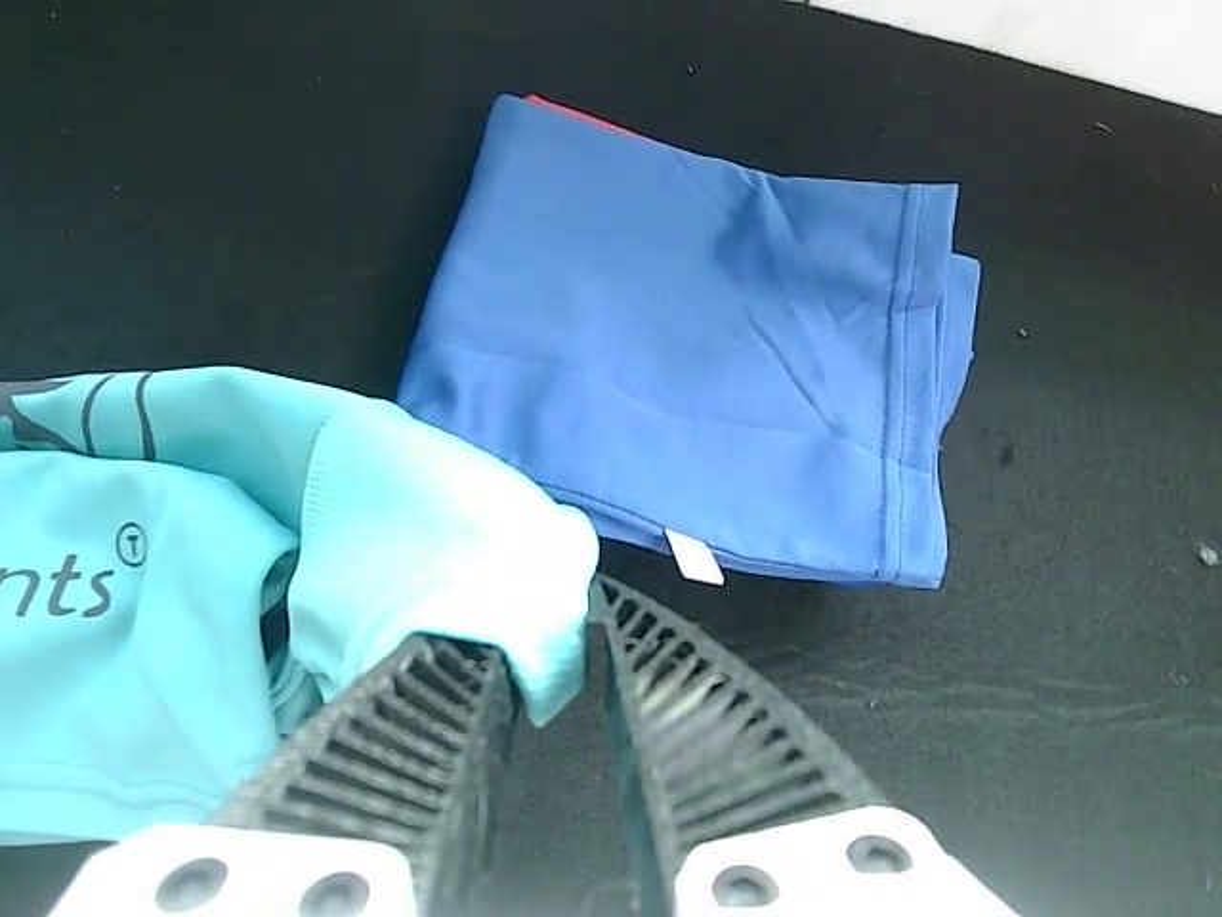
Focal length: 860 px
Query: is the small white tag at pixel (x=694, y=554) down or up from the cloth at pixel (x=715, y=348) in the photo? one word answer
Result: Down
Query: Based on the image, is the cloth at pixel (x=715, y=348) less than 31cm across?
Result: Yes
